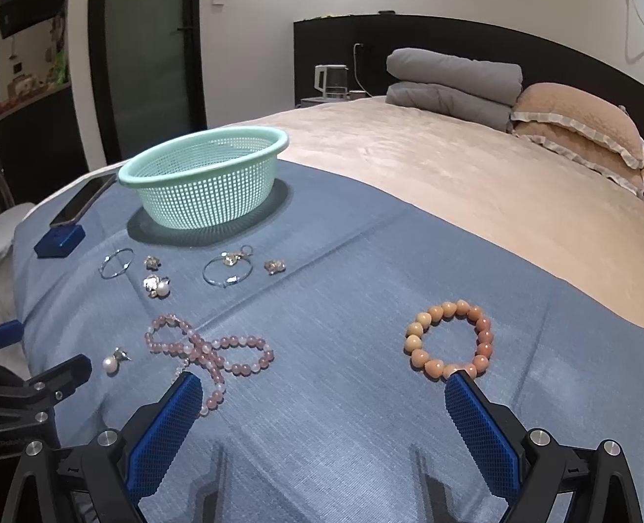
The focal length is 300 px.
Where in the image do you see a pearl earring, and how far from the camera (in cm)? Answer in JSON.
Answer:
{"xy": [113, 362], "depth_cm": 16.9}

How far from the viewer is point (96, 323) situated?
0.670 feet

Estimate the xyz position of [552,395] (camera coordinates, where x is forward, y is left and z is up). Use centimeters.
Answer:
(15.0, -16.2, -8.9)

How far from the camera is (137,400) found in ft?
0.499

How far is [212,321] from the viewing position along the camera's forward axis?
0.672 feet

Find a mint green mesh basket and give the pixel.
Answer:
(203, 159)

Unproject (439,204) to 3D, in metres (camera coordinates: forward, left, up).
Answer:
(0.360, -0.149, 0.075)

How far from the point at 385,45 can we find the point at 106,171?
1741mm

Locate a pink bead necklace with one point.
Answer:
(218, 351)

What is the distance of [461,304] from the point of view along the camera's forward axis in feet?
0.695

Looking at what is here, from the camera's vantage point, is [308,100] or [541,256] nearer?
[541,256]

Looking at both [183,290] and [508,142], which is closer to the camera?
[183,290]

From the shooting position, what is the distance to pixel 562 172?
2.093 ft

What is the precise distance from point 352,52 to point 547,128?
4.376 feet

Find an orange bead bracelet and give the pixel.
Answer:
(451, 338)

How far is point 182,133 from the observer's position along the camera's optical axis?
1.629 metres

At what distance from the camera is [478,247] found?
11.30 inches

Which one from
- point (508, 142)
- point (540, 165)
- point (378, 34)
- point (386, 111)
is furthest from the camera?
point (378, 34)

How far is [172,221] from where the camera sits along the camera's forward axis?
294mm

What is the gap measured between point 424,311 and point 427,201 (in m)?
0.196

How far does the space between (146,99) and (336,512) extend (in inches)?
75.45
